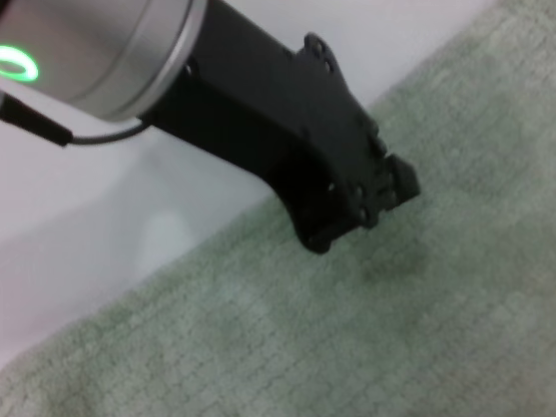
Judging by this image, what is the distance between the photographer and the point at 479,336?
0.846 feet

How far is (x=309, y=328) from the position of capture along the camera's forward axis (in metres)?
0.271

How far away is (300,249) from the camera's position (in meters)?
0.291

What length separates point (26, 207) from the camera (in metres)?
0.324

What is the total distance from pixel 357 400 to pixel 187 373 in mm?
76

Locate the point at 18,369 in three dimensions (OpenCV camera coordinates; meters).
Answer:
(-0.116, 0.072, 0.275)

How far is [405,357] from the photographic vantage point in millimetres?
259

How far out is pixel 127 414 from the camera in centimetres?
26.6

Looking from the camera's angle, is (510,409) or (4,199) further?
(4,199)

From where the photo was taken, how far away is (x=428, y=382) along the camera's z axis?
0.252m

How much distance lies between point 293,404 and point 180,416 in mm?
49

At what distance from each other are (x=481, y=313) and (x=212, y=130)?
5.84 inches

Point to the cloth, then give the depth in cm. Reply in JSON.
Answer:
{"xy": [357, 365], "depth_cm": 26.0}

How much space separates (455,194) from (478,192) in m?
0.011

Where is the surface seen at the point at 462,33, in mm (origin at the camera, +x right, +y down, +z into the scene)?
(103, -97, 337)

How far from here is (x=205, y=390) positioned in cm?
26.5

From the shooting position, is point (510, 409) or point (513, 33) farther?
point (513, 33)
